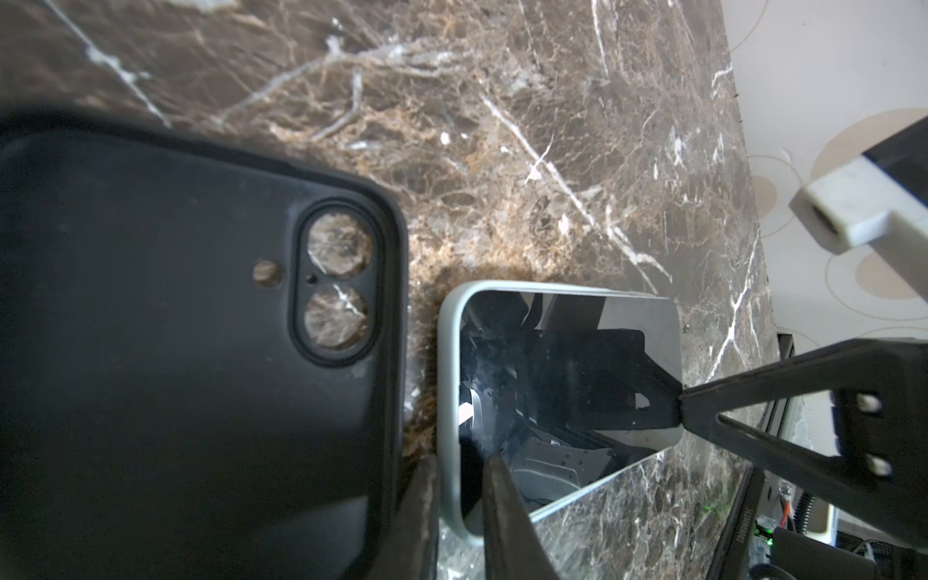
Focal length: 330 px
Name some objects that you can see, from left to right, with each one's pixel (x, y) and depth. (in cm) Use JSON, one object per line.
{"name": "black phone case", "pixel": [168, 408], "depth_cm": 6.3}
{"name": "smartphone", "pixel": [575, 387], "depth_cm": 12.7}

